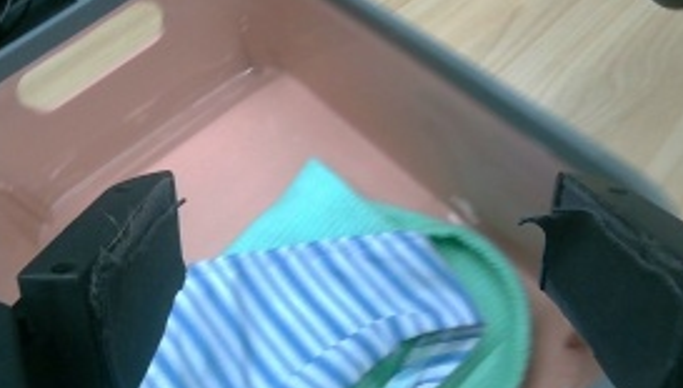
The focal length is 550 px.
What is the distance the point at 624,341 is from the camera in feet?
0.271

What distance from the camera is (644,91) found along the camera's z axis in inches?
11.15

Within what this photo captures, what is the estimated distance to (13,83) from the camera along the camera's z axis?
258mm

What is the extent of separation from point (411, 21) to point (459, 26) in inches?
1.17

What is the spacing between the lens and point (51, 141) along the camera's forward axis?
11.20 inches

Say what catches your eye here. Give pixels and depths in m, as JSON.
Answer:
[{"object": "bin floor", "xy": [206, 151], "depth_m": 0.308}, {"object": "striped cloth", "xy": [293, 329], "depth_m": 0.213}]

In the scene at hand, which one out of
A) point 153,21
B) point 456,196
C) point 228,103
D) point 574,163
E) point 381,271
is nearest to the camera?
point 574,163

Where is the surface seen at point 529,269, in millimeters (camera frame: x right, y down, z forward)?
(81, 33, 236)

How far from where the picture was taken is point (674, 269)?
0.073m

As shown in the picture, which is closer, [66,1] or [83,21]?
[83,21]

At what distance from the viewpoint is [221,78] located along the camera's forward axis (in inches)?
12.90

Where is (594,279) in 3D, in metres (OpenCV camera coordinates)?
(0.042, 0.014, 0.091)

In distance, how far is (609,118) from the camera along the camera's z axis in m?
0.278

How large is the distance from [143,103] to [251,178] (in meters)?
0.078

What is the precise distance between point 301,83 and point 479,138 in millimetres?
143

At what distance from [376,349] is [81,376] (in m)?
0.140

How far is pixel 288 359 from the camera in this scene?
0.677ft

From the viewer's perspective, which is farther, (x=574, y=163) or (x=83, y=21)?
(x=83, y=21)
